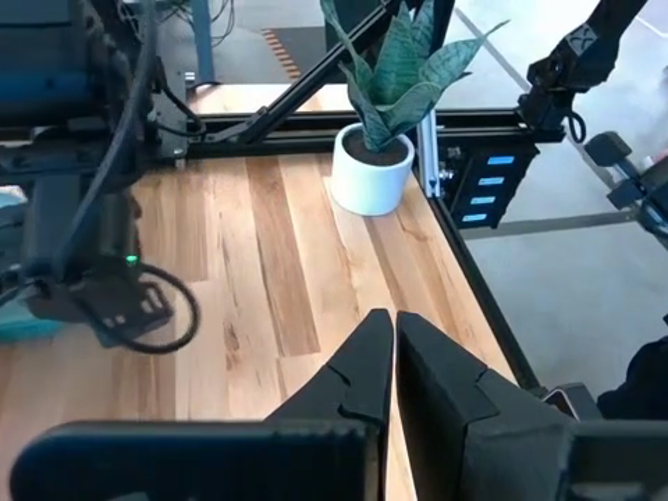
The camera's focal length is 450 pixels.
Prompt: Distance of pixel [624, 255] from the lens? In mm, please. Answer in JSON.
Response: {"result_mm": 1887}

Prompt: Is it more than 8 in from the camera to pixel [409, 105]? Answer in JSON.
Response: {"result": true}

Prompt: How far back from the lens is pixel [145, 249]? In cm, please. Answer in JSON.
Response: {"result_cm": 50.7}

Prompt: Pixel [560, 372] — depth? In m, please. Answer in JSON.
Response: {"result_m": 1.465}

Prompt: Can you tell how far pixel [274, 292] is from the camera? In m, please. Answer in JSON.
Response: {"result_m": 0.483}

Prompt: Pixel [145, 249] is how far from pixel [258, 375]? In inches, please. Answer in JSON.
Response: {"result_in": 7.9}

